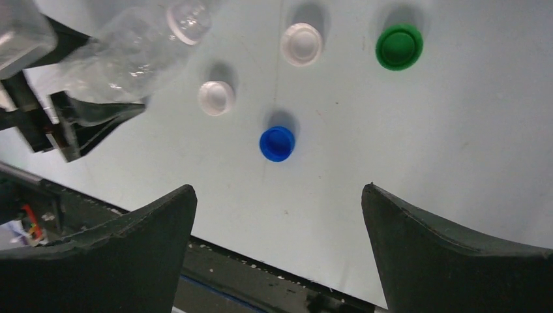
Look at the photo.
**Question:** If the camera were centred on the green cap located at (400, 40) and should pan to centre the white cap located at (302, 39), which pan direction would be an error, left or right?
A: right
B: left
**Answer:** A

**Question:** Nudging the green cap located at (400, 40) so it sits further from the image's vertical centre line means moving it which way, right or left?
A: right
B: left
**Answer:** A

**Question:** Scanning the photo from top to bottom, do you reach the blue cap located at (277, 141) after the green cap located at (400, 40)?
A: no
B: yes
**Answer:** B

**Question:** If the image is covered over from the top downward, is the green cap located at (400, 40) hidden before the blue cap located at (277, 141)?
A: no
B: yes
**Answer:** B

